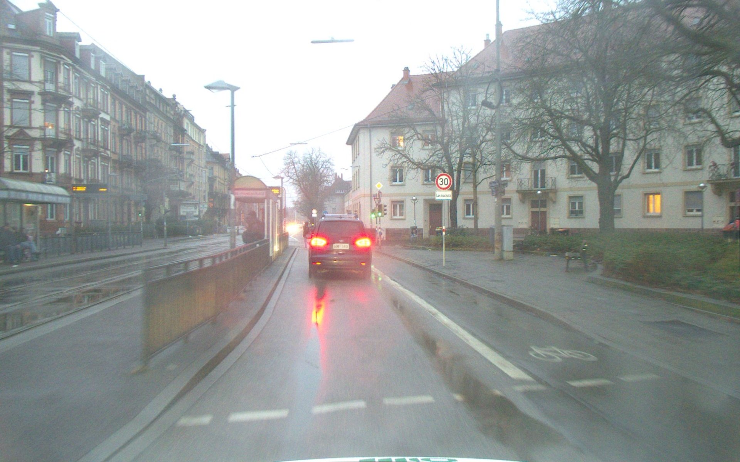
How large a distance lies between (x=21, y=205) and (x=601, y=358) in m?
23.3

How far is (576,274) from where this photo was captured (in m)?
16.6

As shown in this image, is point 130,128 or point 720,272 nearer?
point 720,272

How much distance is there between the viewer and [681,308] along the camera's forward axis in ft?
35.9

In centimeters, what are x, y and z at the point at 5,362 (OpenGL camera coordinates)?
(-366, -127, -615)

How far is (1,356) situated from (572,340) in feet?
22.9

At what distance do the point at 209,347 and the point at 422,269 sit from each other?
15.7 metres

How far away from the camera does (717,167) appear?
40908 mm

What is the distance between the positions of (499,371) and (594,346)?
2174mm

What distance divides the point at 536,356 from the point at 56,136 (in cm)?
5479

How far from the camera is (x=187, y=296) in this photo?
731cm

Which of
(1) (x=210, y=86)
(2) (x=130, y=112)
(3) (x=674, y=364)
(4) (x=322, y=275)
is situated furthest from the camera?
(2) (x=130, y=112)

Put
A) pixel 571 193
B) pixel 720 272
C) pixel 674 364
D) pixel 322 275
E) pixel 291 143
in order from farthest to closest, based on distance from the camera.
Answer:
pixel 291 143
pixel 571 193
pixel 322 275
pixel 720 272
pixel 674 364

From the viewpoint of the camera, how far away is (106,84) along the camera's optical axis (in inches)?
2571

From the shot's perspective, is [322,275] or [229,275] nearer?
[229,275]

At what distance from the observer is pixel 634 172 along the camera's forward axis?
45.9 metres

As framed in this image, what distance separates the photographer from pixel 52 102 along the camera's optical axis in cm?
5246

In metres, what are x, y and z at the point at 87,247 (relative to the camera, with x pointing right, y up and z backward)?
(-14.38, -0.96, -31.04)

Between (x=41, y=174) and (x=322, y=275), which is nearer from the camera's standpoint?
(x=322, y=275)

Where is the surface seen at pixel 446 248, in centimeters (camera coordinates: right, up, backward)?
(378, -108, -3352)

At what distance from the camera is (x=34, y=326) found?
918cm

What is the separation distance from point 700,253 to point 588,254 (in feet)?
23.9

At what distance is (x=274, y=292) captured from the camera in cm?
1366
